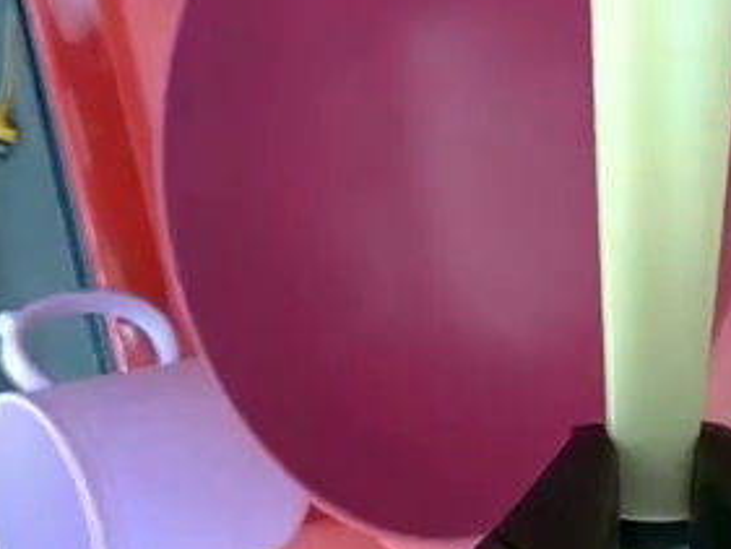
Q: does the pink bowl @ (404, 219) sit further than 16 inches away from the lens
Yes or no?
A: No.
Q: What's the distance from my viewpoint to the pale yellow-handled utensil @ (669, 141)? Report lengths in inches. Use a full sentence.
A: Measured from the camera, the pale yellow-handled utensil @ (669, 141) is 3.3 inches away.
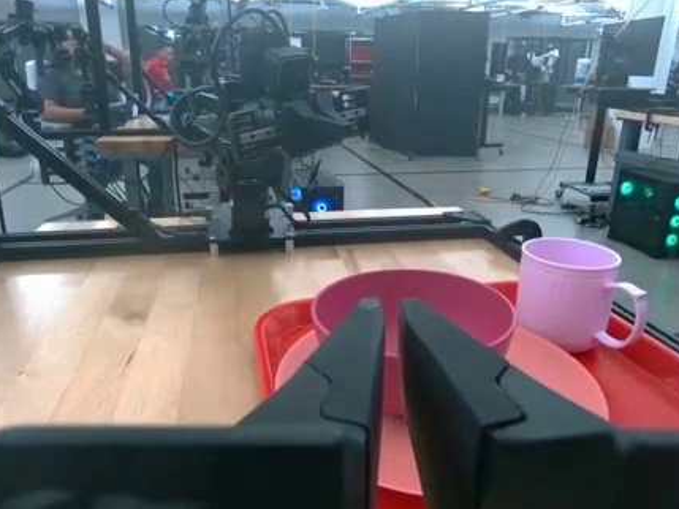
Q: does point (537, 261) sit further than 10 inches away from the lens
Yes or no?
A: Yes.
Q: What's the distance from my viewpoint to point (159, 180)? Report lengths in inches. Use a full sentence.
A: Measured from the camera, point (159, 180) is 87.0 inches away.
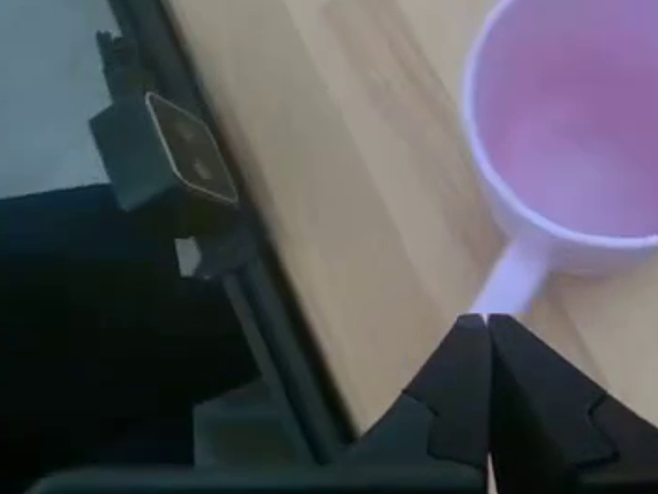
Q: does point (379, 219) sit further than 5.4 inches away from the lens
Yes or no?
A: Yes.
Q: What's the distance from my viewpoint to the lilac cup @ (630, 105)? Report lengths in inches. Use a full sentence.
A: Measured from the camera, the lilac cup @ (630, 105) is 8.3 inches away.
